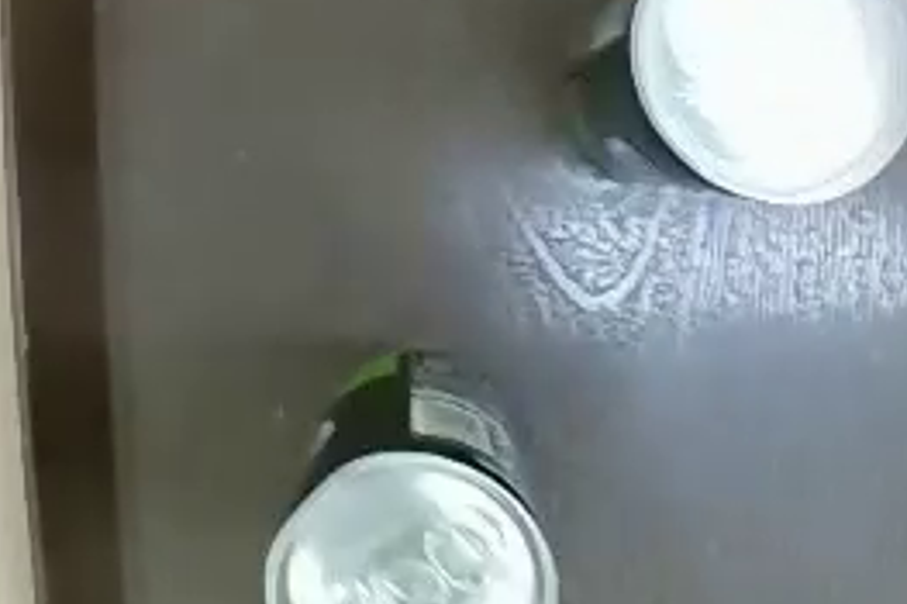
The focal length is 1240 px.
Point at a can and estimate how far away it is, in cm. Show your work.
Pixel: (412, 581)
Endpoints: (267, 589), (529, 504)
Size in the image = sqrt((529 - 267)^2 + (589 - 504)^2) = 275 px
True size ≈ 5.0 cm
Distance = focal length * true size / size in the image = 1240 * 5.0 / 275 = 22.5 cm
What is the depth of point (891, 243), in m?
0.323
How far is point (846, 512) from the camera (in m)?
0.341
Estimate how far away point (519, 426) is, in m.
0.336
